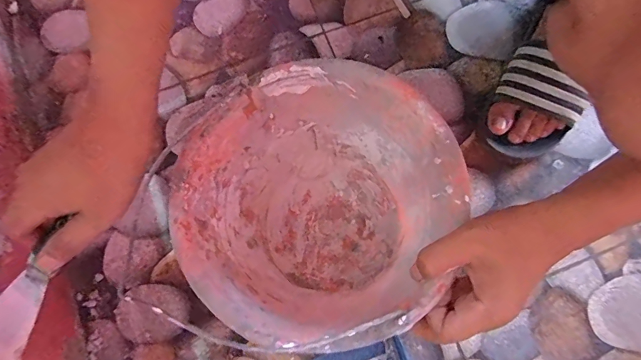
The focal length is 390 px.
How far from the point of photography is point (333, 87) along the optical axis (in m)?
0.368

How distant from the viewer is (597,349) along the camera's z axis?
1.429ft

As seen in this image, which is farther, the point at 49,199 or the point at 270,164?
the point at 270,164

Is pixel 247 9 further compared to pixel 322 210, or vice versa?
pixel 247 9

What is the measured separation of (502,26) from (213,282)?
0.493 metres

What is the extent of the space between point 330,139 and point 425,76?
6.96 inches

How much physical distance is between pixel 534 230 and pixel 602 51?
0.124m

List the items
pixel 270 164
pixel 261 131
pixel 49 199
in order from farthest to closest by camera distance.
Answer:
pixel 270 164 → pixel 261 131 → pixel 49 199

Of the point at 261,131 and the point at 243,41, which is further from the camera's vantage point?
the point at 243,41

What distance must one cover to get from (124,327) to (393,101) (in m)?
0.398

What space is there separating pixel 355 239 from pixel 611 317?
31.6cm

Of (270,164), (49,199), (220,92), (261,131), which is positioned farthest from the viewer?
(220,92)

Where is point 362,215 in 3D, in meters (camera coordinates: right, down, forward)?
(0.051, 0.043, 0.464)

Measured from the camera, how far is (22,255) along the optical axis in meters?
0.396

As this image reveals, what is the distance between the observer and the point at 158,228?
489 mm

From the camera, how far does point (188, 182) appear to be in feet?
1.105

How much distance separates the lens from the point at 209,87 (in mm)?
520

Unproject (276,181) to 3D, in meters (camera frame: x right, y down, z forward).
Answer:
(-0.052, 0.002, 0.464)

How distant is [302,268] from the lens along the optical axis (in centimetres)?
45.3

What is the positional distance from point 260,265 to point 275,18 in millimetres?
337

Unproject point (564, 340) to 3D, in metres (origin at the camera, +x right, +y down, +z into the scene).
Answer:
(0.282, 0.186, 0.437)

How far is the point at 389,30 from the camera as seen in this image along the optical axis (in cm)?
53.0

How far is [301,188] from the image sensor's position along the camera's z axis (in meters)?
0.479
